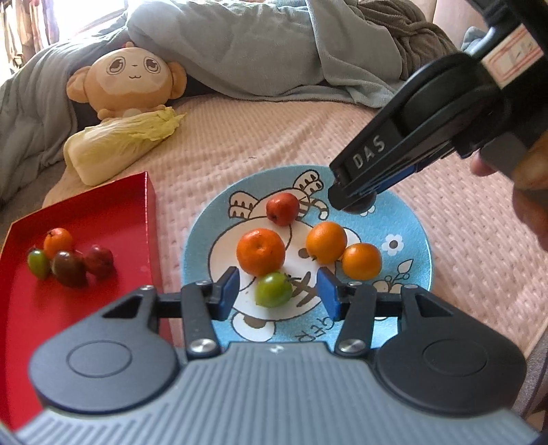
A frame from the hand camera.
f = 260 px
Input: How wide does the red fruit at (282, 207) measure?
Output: Approximately 1.3 inches.
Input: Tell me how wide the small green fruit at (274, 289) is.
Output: My estimate is 1.1 inches.
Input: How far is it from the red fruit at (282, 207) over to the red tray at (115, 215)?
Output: Straight line: 7.8 inches.
